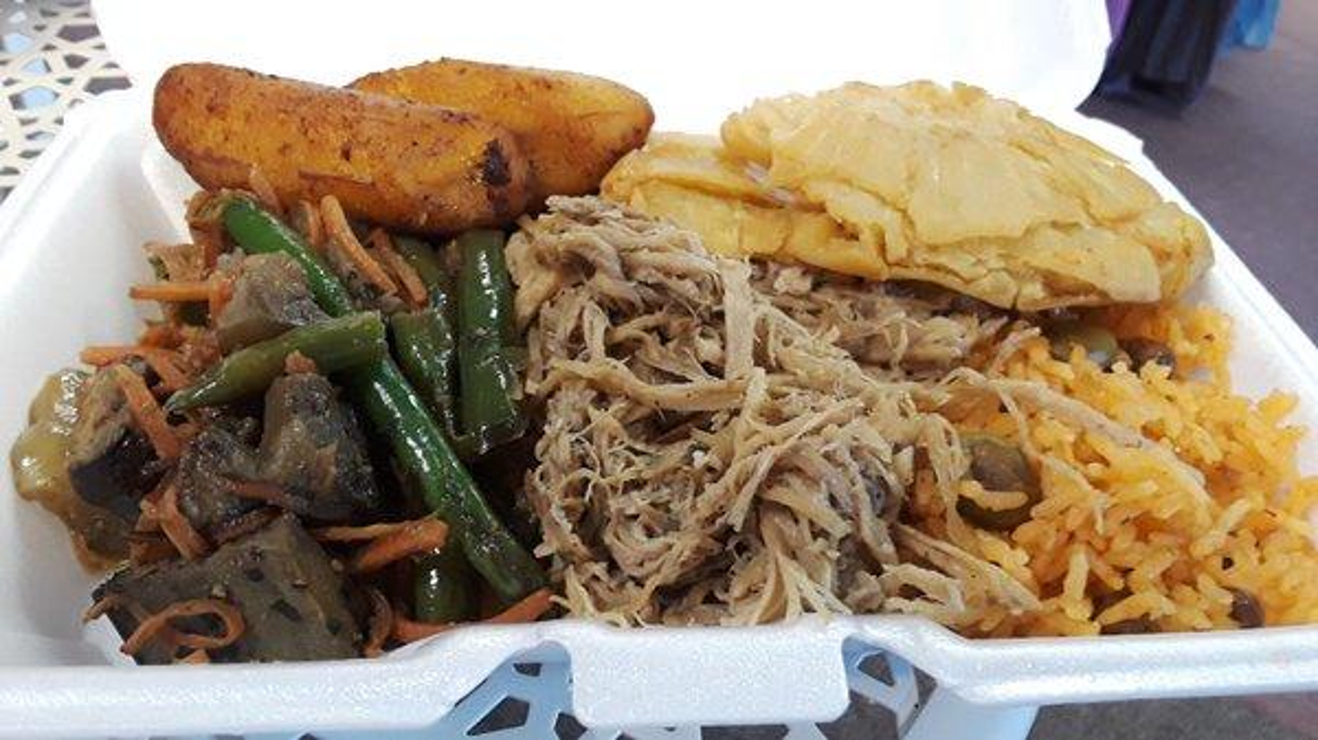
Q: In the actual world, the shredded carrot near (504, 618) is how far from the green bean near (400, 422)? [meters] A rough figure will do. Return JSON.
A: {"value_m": 0.04}
